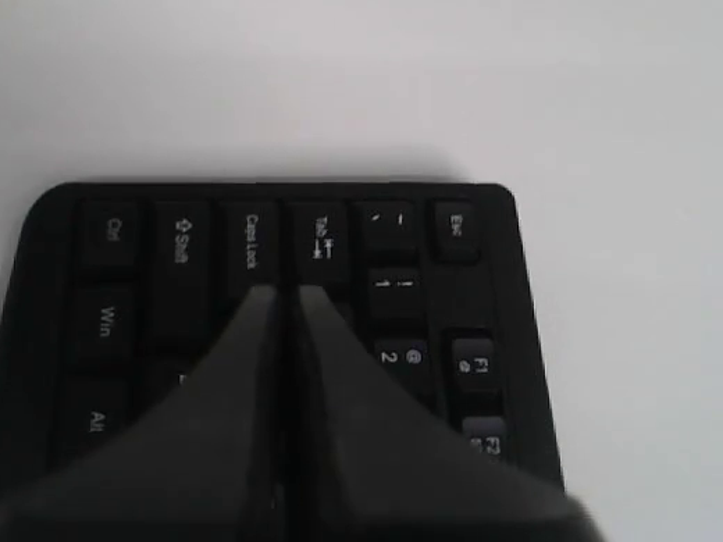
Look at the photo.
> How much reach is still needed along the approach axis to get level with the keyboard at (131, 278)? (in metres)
0.061 m
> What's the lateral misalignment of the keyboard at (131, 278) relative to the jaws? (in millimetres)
left: 40 mm
